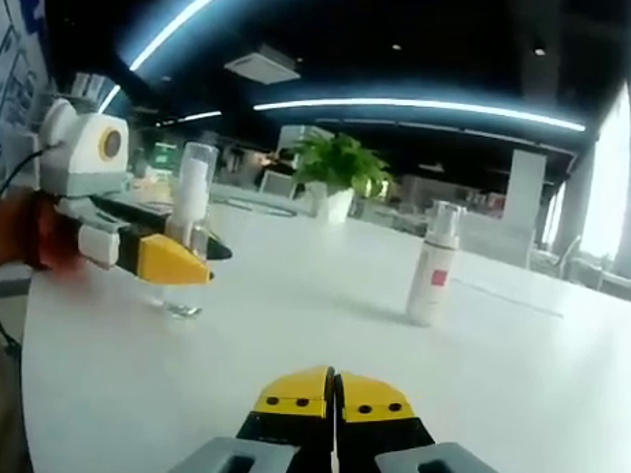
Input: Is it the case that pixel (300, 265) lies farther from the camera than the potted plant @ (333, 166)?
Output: no
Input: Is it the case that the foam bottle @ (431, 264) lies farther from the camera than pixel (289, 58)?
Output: no
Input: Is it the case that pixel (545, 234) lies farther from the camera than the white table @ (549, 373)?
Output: yes
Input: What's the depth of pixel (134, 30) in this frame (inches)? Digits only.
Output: 104.5
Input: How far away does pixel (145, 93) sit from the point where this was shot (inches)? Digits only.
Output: 168.9
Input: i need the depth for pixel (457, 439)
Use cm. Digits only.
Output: 11.3
